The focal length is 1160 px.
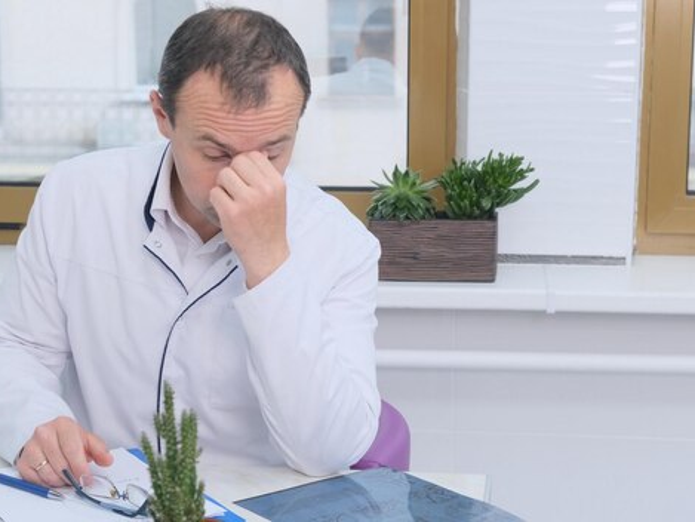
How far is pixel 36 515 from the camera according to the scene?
128 centimetres

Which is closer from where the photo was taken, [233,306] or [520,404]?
[233,306]

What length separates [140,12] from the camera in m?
2.62

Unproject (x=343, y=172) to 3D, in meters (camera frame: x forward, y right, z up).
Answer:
(2.63, -0.01, 0.20)

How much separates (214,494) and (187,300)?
1.29 feet

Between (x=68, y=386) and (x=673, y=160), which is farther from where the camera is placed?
(x=673, y=160)

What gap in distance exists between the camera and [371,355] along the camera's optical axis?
1.68 m

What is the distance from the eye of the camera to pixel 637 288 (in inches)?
88.4

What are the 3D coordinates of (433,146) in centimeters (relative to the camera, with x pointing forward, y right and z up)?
(257, 19, 26)

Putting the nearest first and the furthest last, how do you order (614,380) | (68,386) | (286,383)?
(286,383), (68,386), (614,380)

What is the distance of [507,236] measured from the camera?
245 centimetres

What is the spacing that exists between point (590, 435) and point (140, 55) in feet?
4.27

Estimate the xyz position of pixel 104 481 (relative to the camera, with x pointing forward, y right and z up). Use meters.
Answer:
(1.39, -0.29, -0.26)

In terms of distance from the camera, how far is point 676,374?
2.29 meters

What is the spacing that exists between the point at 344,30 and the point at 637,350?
0.94 metres

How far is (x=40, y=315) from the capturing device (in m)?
1.76

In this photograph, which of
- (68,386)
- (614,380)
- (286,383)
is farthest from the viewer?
(614,380)

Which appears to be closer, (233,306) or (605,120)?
(233,306)

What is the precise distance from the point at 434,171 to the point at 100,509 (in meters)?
1.45

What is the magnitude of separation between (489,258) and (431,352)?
0.72 ft

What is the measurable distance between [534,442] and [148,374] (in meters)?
0.96

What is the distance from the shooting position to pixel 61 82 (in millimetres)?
2679

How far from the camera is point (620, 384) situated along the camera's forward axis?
7.66 ft
